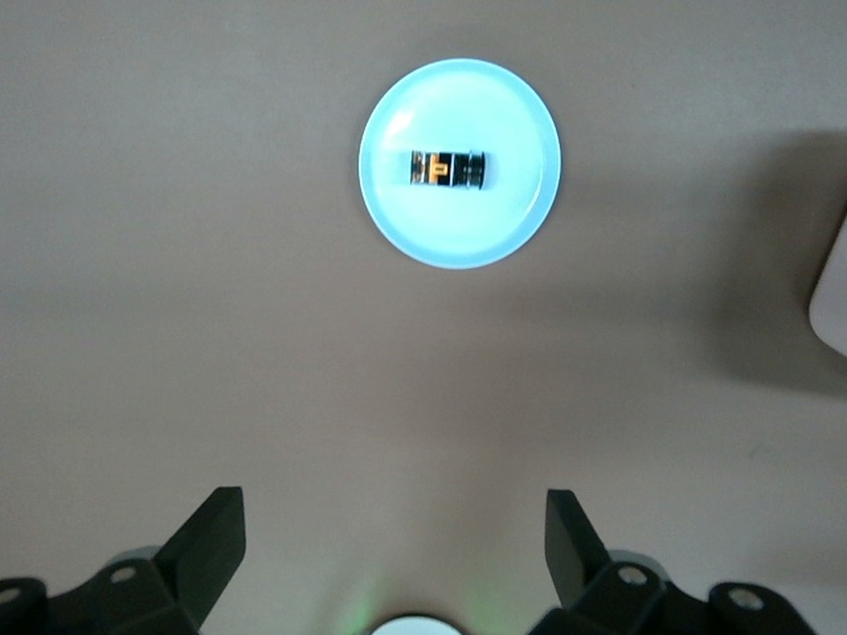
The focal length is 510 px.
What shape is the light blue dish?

Round

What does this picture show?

A small dark cylindrical object with orange markings lies on a light blue plate on a plain greyish surface, with two black gripper fingers at the bottom of the view.

fingertips to the spot seen at (447, 169), forward component along the gripper's pointing direction only? Reply in plain English.

I'd say 30.8 centimetres.

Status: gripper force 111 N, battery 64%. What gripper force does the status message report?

The reported gripper force is 111 N.

By how much, and which way, is the spot seen at (447, 169) off to the side of the gripper? Reply in plain English.

It comes to 2.8 centimetres to the right.

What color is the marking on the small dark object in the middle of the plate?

Orange

